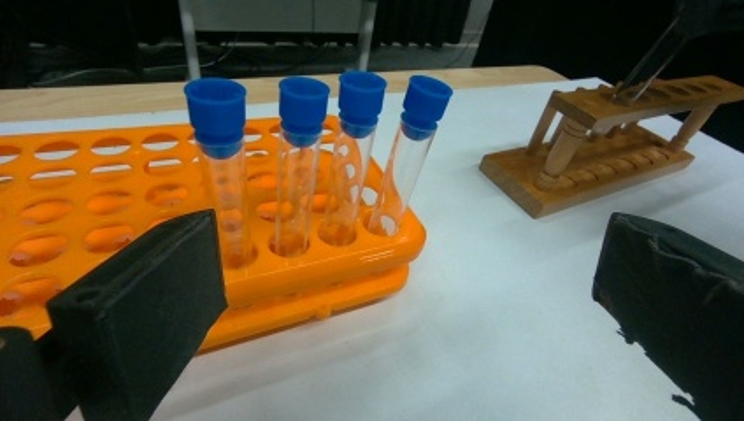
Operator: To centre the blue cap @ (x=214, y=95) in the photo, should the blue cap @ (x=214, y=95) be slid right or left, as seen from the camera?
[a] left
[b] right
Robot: b
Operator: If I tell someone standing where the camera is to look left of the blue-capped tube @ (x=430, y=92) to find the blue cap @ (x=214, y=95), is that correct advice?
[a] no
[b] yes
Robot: b
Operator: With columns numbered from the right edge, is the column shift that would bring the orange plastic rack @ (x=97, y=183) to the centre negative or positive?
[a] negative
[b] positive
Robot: a
